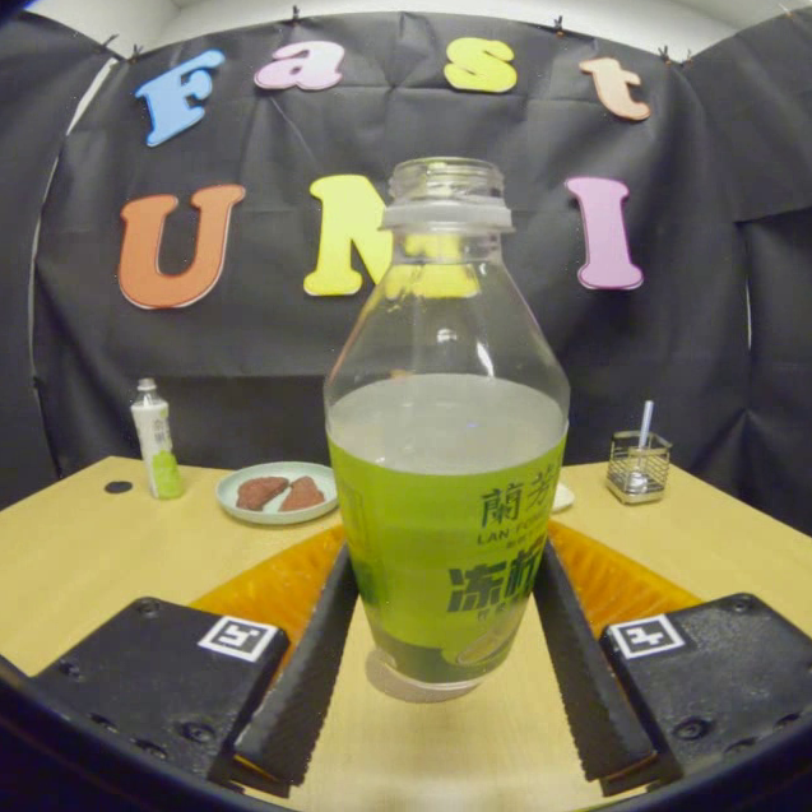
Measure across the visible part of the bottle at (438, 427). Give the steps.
Physical size ≈ 6.0 cm
Opposite edges: (330, 445), (567, 407)
Apparent size = √((567 − 330)² + (445 − 407)²) = 240 px
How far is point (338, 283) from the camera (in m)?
0.756
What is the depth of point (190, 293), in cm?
71.1
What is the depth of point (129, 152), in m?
0.653
